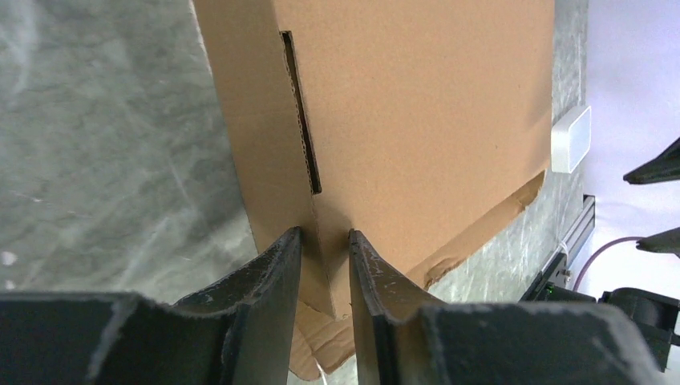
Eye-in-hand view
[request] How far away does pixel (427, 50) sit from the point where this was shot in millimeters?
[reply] Roughly 171 millimetres
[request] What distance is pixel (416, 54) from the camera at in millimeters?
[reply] Roughly 166 millimetres
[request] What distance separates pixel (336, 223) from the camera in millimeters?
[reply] Roughly 148 millimetres
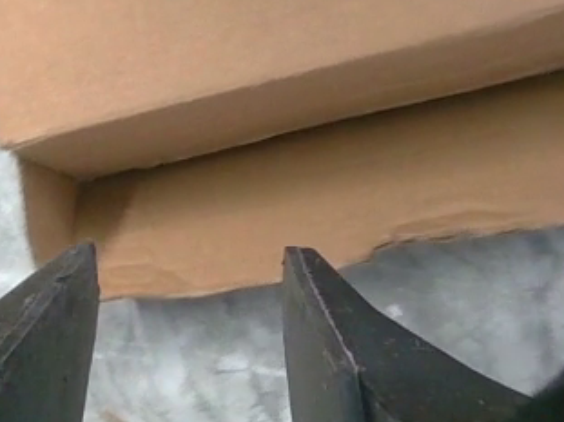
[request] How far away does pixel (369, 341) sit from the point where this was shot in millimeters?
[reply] Roughly 96 millimetres
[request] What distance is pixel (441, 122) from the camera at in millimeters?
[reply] Roughly 263 millimetres
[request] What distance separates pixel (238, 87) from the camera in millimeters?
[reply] Roughly 210 millimetres
